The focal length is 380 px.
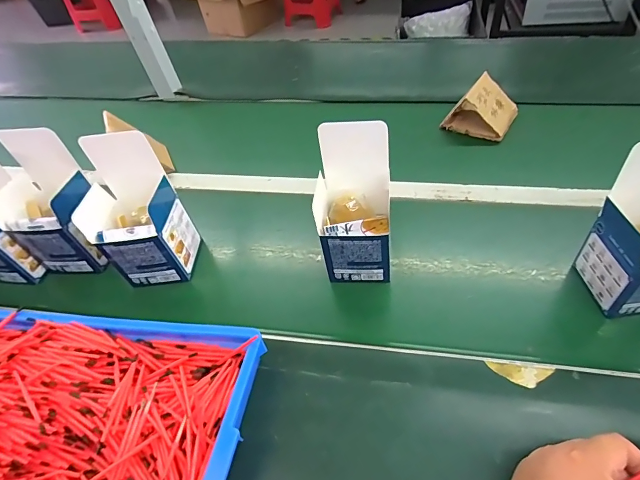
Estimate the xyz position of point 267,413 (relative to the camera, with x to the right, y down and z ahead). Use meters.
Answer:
(-0.052, 0.179, 0.401)

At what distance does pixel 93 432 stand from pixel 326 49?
94.9 cm

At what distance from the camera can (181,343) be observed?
1.438 ft

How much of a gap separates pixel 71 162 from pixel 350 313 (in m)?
0.422

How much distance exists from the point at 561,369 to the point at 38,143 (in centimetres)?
67.5

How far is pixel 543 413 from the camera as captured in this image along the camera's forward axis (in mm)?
340

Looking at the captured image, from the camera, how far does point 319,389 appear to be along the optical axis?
1.338 feet

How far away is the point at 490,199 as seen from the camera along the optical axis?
559 mm

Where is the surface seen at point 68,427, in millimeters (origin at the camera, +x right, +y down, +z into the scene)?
(-236, 179, 392)

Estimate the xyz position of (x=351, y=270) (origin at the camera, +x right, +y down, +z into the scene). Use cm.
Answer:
(4.3, 3.8, 48.2)

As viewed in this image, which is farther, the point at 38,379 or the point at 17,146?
the point at 17,146

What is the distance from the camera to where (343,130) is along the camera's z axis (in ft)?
1.418

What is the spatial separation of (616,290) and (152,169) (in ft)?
1.855

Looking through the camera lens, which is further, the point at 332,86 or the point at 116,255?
the point at 332,86

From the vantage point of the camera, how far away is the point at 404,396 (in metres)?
0.384

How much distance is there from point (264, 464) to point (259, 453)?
0.011 meters

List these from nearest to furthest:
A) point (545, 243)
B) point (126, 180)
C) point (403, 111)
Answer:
point (545, 243) → point (126, 180) → point (403, 111)

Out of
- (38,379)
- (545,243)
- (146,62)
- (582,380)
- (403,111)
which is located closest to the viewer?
(582,380)

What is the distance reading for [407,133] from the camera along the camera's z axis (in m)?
1.044

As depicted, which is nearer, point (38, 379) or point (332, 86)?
point (38, 379)

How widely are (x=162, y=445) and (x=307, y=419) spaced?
5.37 inches

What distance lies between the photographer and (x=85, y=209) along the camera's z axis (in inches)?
19.62

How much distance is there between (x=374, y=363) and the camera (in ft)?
1.351
